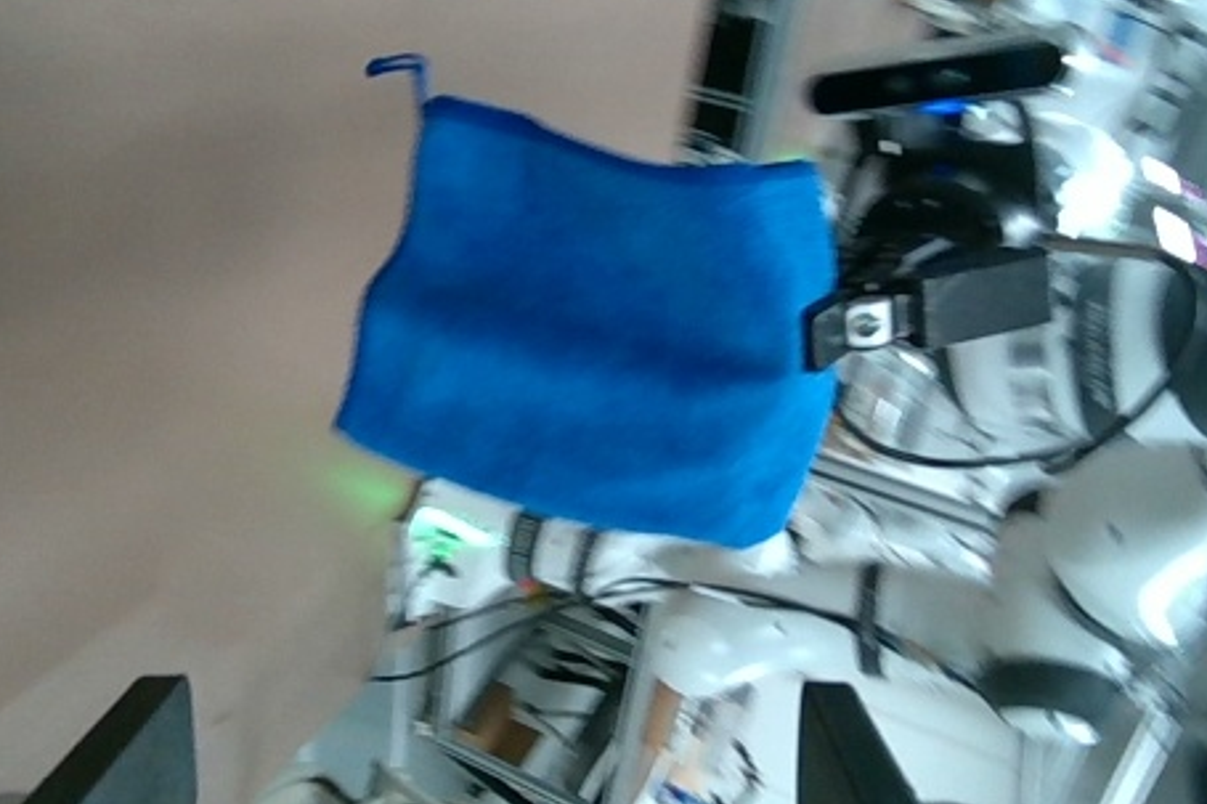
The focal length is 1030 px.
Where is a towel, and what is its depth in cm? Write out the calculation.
Pixel: (584, 335)
Edge pixels: (373, 284), (803, 363)
Apparent size = √((803 - 373)² + (363 - 284)²) = 437 px
Physical size ≈ 18.0 cm
Depth = focal length × physical size / apparent size = 1030 × 18.0 / 437 = 42.4 cm
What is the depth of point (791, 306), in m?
0.41
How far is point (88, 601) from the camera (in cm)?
71.2
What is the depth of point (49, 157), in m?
0.58
